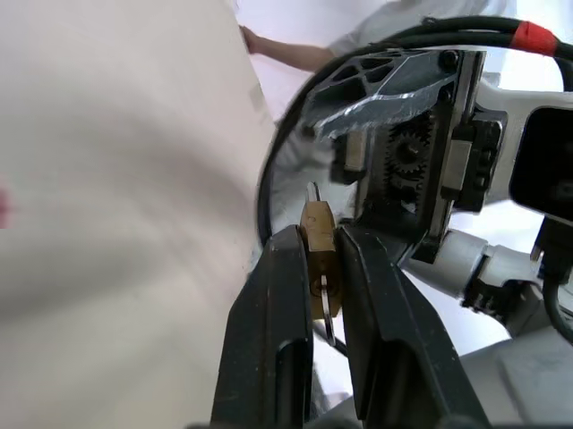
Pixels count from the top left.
Prompt: Is the key at x=330, y=315 more than 4 cm from where the picture was taken?
Response: yes

Prompt: Is the surface at x=36, y=256 more than 10 cm from where the picture was taken?
Response: yes

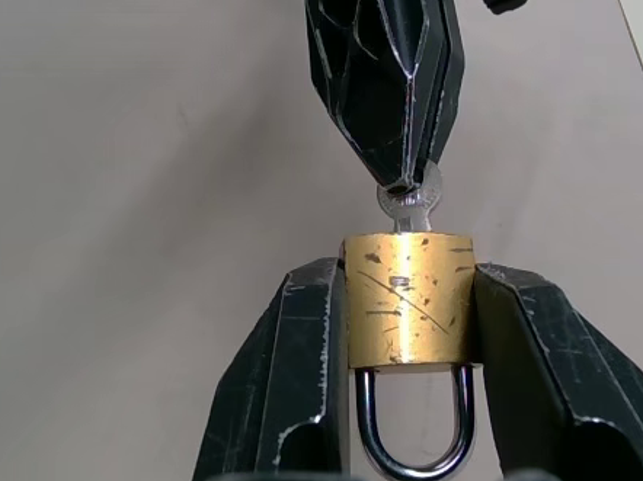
Prompt: Is the key at x=409, y=207 more than 6 cm from where the picture was taken?
Response: yes

Prompt: Is the brass padlock at x=409, y=301 more than 20 cm from where the picture was taken?
Response: no

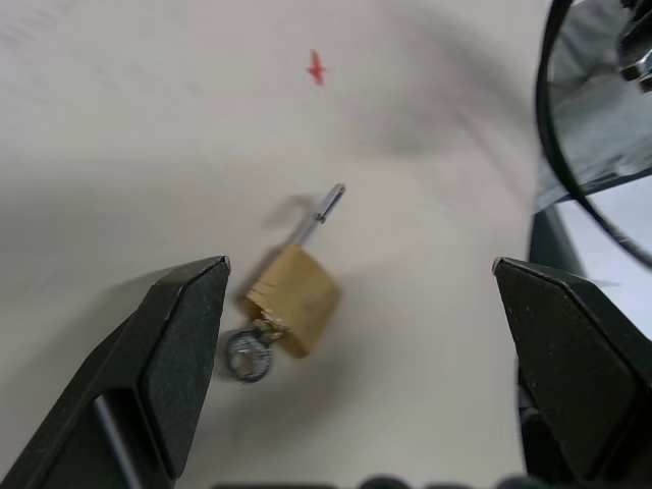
Prompt: Is the brass padlock at x=292, y=299 more than 20 cm from where the picture was taken?
Response: no

Prompt: Is the surface at x=582, y=369 more than 3 cm from where the picture was taken?
Response: yes

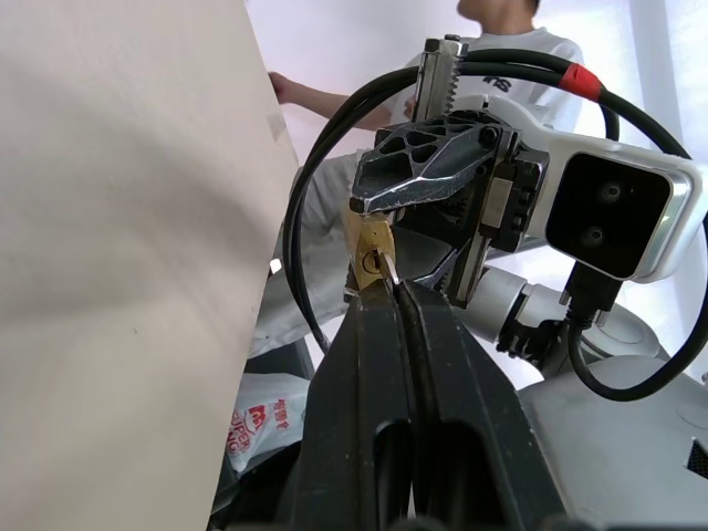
Prompt: Is the surface at x=501, y=153 more than 27 cm from where the picture was taken?
Response: no

Prompt: Is the surface at x=219, y=280 more than 60 cm from where the picture was taken?
Response: no

